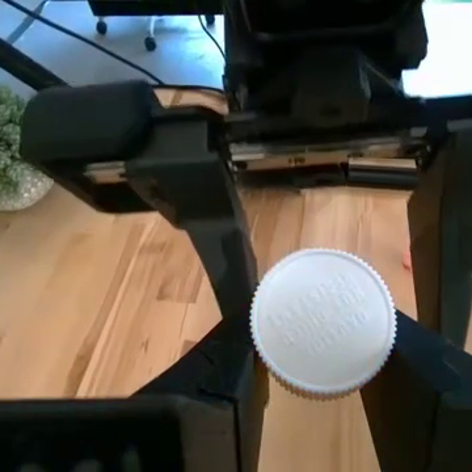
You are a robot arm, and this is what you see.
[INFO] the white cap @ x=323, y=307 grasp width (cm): 2.6
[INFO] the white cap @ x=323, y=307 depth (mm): 79
